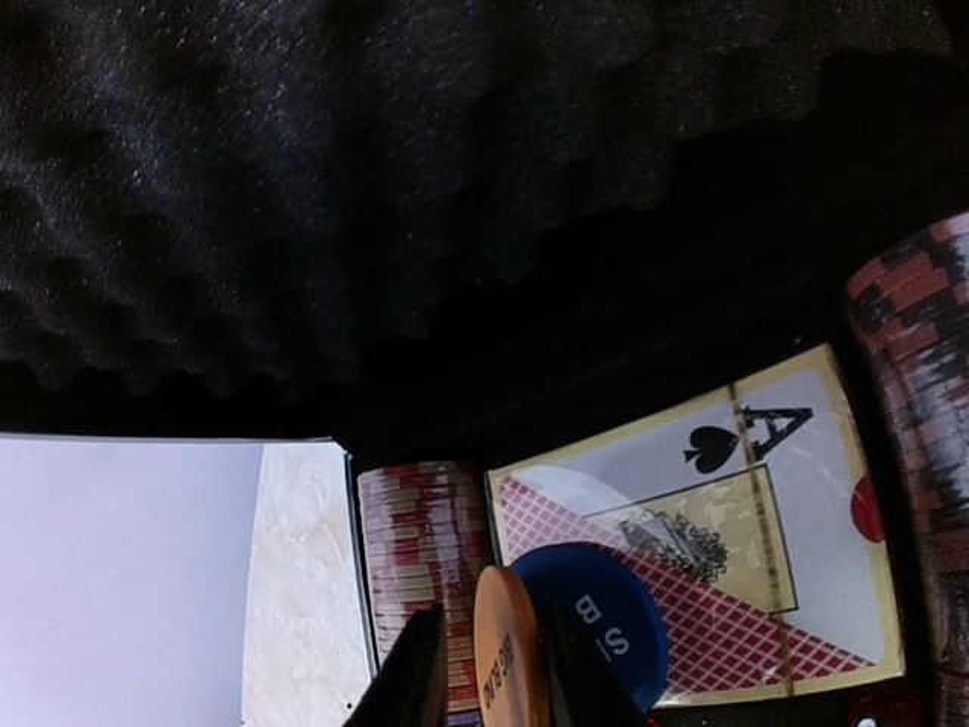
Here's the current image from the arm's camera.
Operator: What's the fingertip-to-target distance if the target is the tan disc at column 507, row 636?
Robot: I estimate 0.4 centimetres.
